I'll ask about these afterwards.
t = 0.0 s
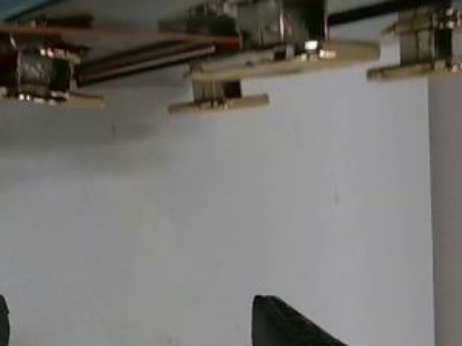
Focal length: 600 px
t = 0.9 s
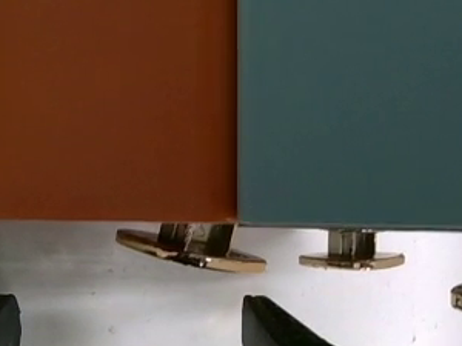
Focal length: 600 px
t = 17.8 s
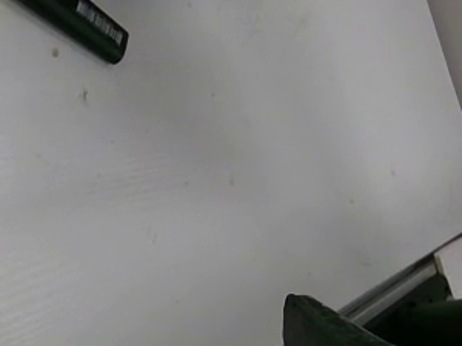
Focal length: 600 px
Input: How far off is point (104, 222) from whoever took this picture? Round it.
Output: Point (104, 222) sits about 32 centimetres away.
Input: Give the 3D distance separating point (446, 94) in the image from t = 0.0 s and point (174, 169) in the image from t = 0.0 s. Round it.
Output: Estimated: 35 centimetres.
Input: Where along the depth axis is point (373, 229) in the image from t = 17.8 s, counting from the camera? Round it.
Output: I'd estimate 53 centimetres.
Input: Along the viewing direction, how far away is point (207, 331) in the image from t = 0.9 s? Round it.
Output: About 21 centimetres from the camera.
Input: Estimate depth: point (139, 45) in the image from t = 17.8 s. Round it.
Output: Roughly 38 centimetres from the viewpoint.
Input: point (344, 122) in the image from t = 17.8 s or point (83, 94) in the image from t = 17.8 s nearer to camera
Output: Point (83, 94) in the image from t = 17.8 s sits closer.
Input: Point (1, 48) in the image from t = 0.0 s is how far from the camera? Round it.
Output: I'd estimate 13 centimetres.
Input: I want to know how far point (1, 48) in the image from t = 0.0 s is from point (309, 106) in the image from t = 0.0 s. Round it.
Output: Roughly 25 centimetres.
